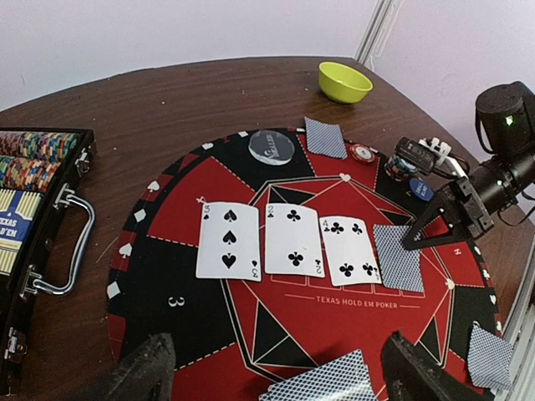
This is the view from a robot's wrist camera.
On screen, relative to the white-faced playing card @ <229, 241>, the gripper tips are lower.
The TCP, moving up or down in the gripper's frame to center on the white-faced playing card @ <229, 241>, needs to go 5.3 centimetres down.
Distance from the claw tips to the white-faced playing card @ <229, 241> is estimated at 18.0 centimetres.
